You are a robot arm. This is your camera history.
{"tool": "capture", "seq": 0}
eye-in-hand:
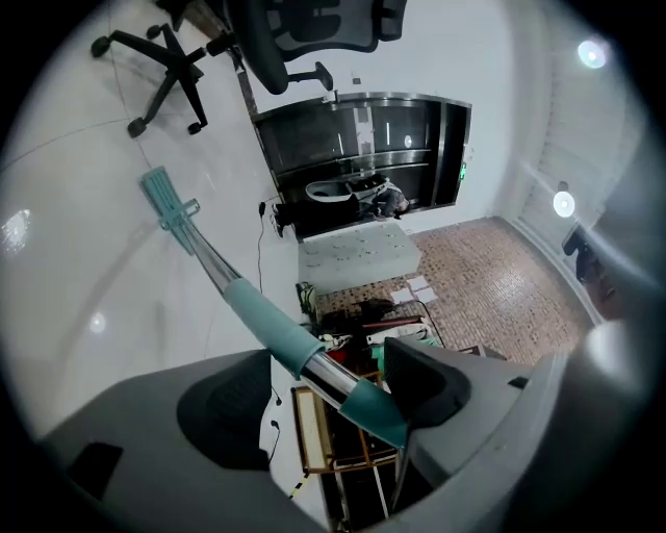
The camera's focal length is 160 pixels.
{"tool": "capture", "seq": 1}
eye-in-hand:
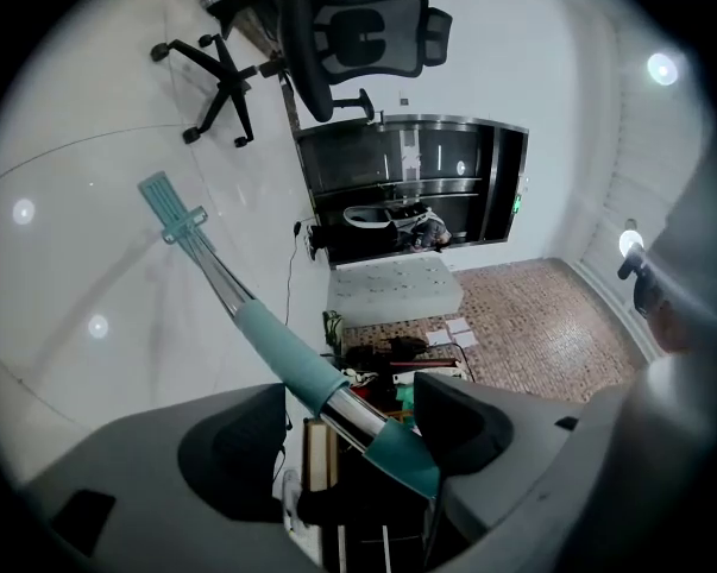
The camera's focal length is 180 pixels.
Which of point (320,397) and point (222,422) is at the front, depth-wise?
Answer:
The nearer one is point (222,422).
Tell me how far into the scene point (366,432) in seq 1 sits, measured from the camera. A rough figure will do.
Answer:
Estimated at 9 cm.
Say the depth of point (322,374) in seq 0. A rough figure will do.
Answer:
9 cm from the camera.
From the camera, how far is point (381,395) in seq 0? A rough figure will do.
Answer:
Roughly 8 cm.
